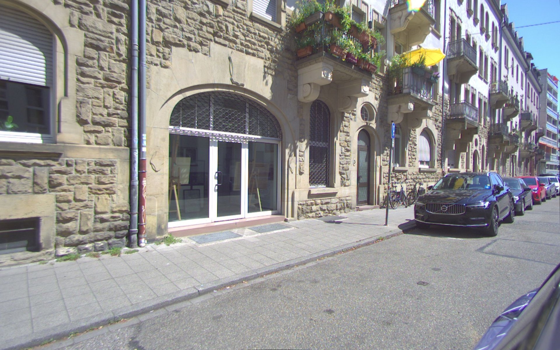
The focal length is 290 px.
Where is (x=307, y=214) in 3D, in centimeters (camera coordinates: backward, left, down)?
(-879, -95, 126)

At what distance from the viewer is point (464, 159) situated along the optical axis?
1953cm

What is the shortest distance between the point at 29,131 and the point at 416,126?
14.1m

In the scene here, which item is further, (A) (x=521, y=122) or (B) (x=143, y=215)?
(A) (x=521, y=122)

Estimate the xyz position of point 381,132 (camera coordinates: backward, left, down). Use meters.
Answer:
(-11.87, -4.30, -1.54)

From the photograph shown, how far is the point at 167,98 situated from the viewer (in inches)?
234

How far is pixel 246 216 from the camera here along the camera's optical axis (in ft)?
25.4

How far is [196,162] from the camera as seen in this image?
9.51m

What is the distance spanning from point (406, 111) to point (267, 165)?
27.1 feet

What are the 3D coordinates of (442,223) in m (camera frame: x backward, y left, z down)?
(-7.83, -4.51, 1.35)

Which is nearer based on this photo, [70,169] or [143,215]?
[70,169]

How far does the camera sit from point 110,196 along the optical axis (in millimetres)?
5170

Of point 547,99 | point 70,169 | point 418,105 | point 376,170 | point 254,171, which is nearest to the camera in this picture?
point 70,169

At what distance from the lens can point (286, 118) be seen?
832 cm

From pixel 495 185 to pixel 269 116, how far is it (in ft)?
21.7

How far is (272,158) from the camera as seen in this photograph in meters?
9.21

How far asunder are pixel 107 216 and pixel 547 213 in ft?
47.0

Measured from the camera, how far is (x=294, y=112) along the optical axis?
333 inches

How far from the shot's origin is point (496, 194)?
744 cm

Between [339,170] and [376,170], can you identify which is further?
[376,170]

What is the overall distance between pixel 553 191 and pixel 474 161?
460 cm

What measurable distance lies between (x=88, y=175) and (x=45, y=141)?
2.60ft

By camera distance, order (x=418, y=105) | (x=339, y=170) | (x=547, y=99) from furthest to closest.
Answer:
(x=547, y=99), (x=418, y=105), (x=339, y=170)
